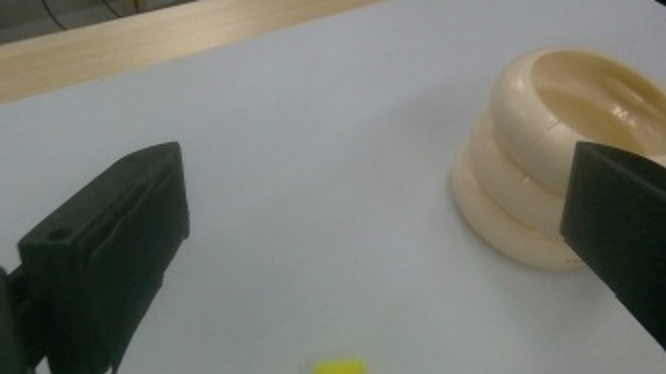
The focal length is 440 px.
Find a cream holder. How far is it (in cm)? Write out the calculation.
Pixel: (569, 99)
Edge pixels: (473, 227), (646, 79)
Apparent size = √((646 - 473)² + (227 - 79)²) = 228 px
True size ≈ 12.7 cm
Depth = focal length · true size / apparent size = 440 · 12.7 / 228 = 24.5 cm
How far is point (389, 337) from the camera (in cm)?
22.2
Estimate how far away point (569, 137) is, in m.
0.198
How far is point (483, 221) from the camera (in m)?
0.252
